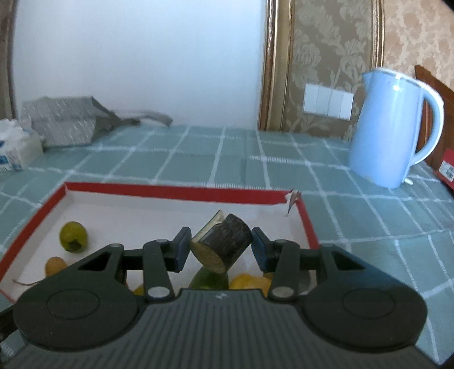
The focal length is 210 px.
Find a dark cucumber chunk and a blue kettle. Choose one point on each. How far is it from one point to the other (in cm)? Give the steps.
Dark cucumber chunk: pixel (224, 245), depth ≈ 12.0 cm
Blue kettle: pixel (394, 128), depth ≈ 29.4 cm
Difference across the image ≈ 35.7 cm
Depth difference = 29.4 - 12.0 = 17.4 cm
Straight-line distance = sqrt(difference across the image^2 + depth difference^2) = sqrt(35.7^2 + 17.4^2) = 39.7 cm
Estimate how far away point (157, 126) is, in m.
0.546
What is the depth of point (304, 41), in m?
0.476
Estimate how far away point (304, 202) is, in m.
0.290
